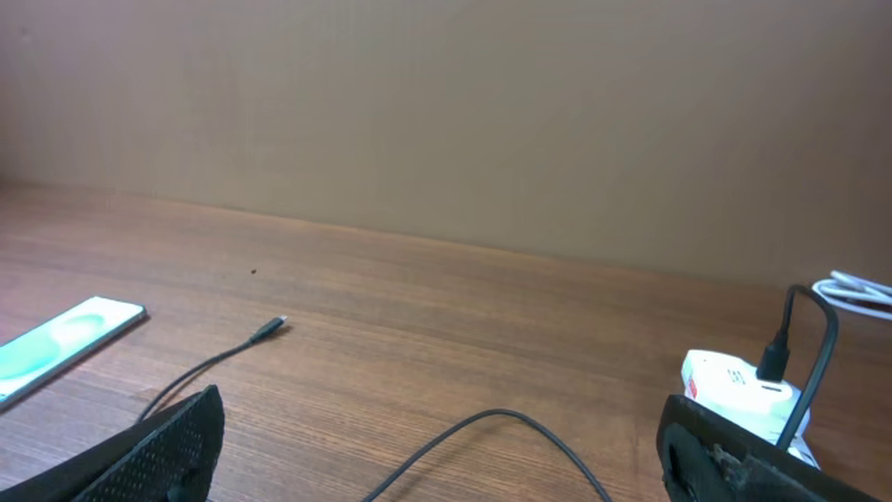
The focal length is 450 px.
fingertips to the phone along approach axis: 23.9 cm
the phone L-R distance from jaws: 33.9 cm left
